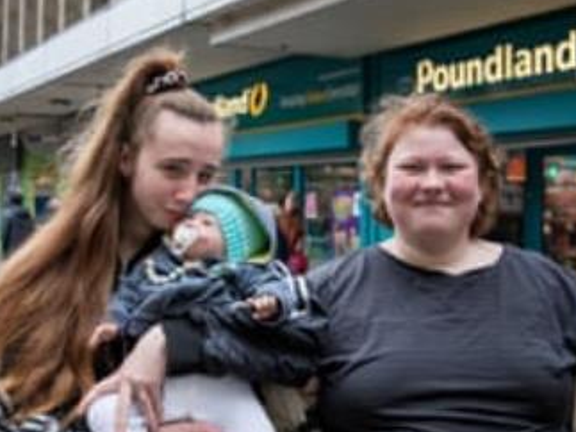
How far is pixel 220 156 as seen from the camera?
1.93 metres

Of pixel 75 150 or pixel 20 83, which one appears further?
pixel 20 83

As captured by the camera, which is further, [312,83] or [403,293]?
[312,83]

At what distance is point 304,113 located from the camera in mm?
15253

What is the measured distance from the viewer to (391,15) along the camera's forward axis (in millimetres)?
11048

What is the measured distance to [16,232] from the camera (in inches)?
460

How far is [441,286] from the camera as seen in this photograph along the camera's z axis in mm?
2008

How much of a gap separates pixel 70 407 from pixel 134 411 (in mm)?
131

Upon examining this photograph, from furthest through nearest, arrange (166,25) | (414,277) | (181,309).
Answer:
(166,25), (414,277), (181,309)

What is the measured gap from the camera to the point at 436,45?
12295 millimetres

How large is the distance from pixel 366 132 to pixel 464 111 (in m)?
0.26

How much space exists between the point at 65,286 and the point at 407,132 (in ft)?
2.42

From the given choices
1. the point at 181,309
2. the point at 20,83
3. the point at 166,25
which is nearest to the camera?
the point at 181,309

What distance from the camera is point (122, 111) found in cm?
193

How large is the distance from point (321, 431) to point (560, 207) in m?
9.34

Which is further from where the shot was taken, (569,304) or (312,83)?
(312,83)

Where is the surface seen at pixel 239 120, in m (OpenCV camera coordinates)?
(-0.79, -1.57, 16.97)

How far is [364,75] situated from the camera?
1376 centimetres

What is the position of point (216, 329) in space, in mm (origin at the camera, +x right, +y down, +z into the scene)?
(-119, 190, 1710)

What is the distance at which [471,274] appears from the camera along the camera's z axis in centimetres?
203

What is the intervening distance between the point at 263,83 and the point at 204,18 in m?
3.75

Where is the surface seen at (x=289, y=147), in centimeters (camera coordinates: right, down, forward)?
(3, -105, 1576)

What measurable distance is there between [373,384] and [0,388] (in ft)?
2.20
